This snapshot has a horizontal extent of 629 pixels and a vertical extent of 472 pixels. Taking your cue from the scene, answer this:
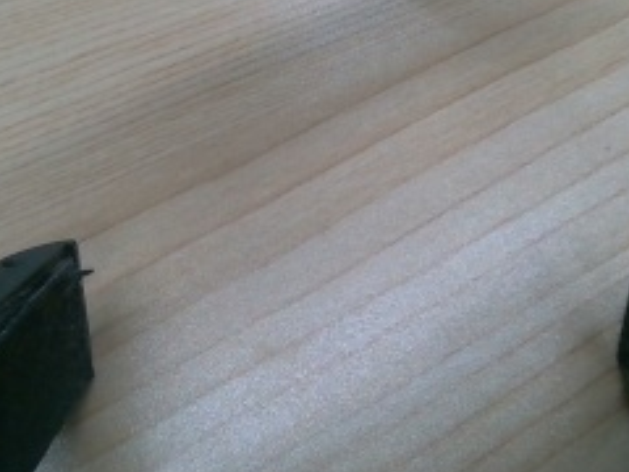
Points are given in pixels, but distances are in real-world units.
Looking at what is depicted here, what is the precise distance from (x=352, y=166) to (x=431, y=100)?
0.03m

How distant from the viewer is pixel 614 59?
13.1 cm

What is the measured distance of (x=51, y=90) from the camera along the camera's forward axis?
123 millimetres

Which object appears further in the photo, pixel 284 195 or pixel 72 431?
pixel 284 195

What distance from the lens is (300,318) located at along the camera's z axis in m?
0.10

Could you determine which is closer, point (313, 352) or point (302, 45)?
point (313, 352)

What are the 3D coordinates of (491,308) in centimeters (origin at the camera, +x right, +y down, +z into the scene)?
(3.2, 1.3, 10.3)

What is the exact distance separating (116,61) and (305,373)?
0.271ft

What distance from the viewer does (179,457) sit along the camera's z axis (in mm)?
91

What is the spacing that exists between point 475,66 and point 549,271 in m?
0.05

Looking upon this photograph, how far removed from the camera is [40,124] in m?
0.12

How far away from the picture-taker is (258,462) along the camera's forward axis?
9.1 cm

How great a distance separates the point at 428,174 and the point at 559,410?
1.94 inches

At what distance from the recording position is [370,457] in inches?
3.61

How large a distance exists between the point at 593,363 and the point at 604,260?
0.066ft

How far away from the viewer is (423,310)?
0.338 ft

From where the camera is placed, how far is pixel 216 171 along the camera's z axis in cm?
11.5

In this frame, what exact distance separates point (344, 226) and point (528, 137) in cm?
4.4

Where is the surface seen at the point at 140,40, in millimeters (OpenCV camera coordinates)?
(-41, -45, 130)

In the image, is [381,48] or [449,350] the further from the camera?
[381,48]

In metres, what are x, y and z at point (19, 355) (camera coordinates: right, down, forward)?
(-0.035, 0.014, 0.067)
